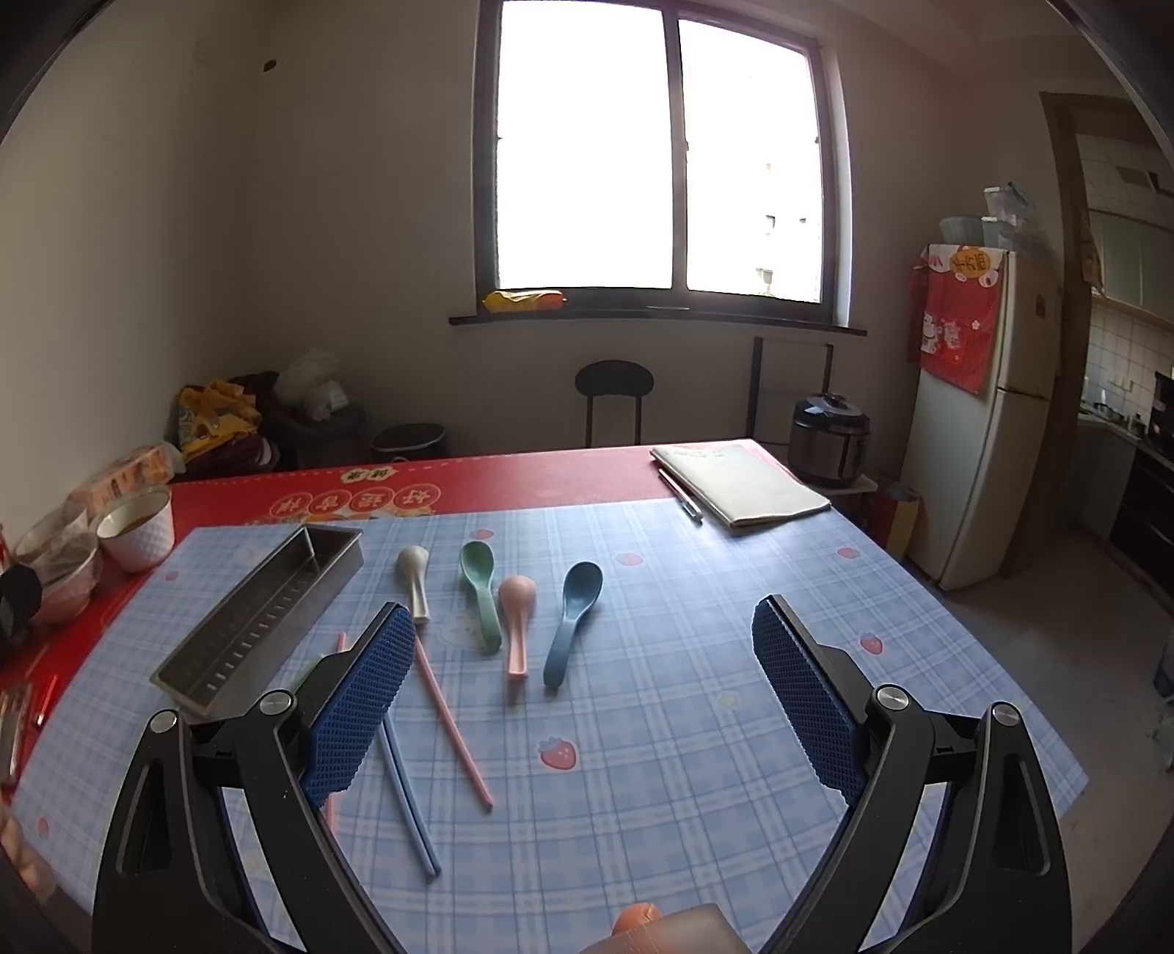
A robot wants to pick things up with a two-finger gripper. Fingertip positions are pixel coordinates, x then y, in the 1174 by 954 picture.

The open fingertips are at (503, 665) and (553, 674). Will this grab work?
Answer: No

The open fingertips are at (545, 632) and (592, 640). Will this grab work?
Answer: Yes

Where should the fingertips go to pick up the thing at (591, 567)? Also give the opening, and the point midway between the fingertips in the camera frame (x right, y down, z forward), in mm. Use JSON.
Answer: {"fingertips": [[552, 623], [595, 626]], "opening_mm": 39, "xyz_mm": [-5, 121, 389]}

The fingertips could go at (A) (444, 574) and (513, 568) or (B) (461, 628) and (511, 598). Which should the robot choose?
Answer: A

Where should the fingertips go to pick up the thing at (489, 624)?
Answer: [[449, 595], [516, 565]]

